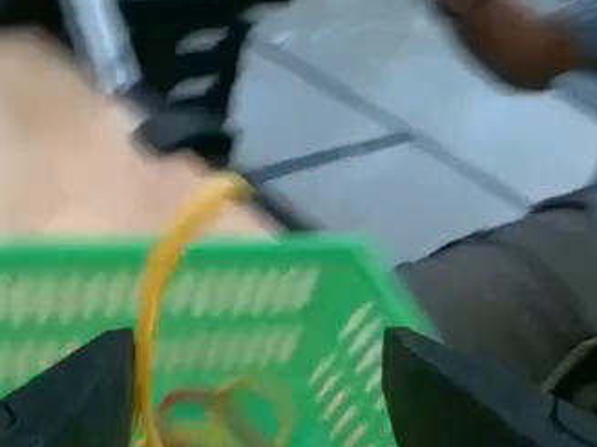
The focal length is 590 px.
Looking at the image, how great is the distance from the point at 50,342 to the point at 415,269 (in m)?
0.49

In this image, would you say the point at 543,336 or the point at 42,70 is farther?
the point at 543,336

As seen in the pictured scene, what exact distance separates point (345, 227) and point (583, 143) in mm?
1480

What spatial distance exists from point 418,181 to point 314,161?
372mm

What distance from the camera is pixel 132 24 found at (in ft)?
1.55

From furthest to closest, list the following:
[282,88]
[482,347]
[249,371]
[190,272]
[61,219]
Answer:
1. [282,88]
2. [482,347]
3. [61,219]
4. [249,371]
5. [190,272]

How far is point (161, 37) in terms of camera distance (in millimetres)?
500

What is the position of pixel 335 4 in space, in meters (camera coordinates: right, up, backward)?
(0.201, 1.312, -3.688)

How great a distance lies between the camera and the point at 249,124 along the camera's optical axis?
221.8cm

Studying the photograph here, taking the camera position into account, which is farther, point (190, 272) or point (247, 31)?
point (247, 31)

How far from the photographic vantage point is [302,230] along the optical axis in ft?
0.98

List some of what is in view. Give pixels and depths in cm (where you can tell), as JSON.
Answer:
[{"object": "basket", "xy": [95, 314], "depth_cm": 17.8}, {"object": "yellow-orange rubber band", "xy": [145, 327]}]

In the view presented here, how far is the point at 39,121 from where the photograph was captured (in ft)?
1.05

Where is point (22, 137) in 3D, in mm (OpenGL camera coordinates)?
(-149, 47, -304)

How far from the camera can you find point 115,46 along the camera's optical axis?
1.253 feet

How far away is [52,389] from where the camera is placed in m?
0.07

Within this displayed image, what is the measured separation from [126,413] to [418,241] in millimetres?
1810

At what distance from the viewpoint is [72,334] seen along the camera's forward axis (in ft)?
0.58
